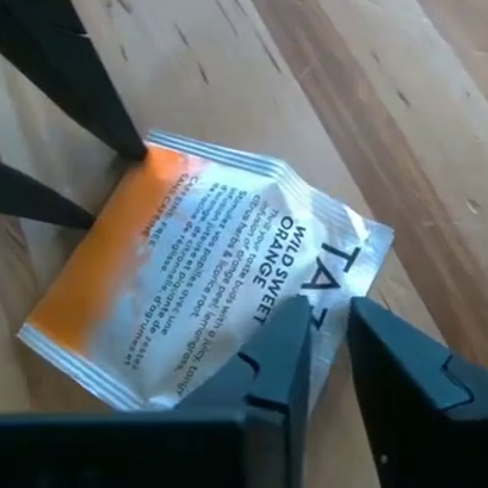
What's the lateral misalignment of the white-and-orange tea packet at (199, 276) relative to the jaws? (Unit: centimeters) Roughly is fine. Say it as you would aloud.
left three centimetres
